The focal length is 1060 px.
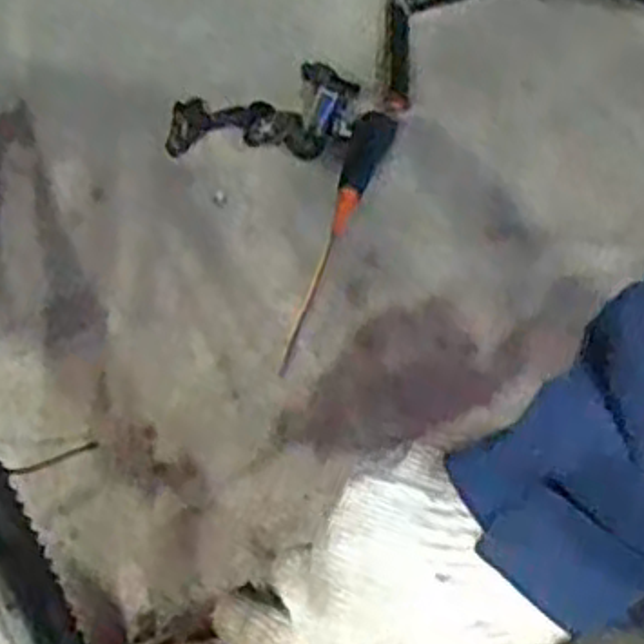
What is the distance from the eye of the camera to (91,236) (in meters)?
0.970

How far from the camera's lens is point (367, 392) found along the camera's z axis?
2.927 feet

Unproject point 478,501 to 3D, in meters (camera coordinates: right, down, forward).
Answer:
(0.058, 0.066, 0.388)

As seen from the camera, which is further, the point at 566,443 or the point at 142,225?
the point at 142,225

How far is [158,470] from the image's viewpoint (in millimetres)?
848

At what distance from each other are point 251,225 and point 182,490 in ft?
0.859

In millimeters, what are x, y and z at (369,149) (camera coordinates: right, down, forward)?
(44, -159, 994)

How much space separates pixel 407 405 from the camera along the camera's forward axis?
34.91 inches

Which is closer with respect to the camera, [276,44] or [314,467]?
[314,467]

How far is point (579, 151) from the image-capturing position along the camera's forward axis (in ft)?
3.256

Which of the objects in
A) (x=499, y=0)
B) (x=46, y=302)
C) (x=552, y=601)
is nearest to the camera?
(x=552, y=601)

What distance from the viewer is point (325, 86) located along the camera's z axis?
1.006 m

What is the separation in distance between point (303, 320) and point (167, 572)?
245mm

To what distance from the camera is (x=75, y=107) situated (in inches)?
40.93

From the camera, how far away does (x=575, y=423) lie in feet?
1.262

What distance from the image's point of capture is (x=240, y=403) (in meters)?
0.889

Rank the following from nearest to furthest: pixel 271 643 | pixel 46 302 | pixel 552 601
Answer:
pixel 552 601 → pixel 271 643 → pixel 46 302

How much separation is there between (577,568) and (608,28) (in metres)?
0.823

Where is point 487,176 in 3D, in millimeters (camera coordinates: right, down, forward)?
(152, -133, 986)

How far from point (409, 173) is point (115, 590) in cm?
45.5

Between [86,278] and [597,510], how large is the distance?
659 millimetres

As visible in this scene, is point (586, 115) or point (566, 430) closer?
point (566, 430)

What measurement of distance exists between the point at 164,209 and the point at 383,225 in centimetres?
20.4
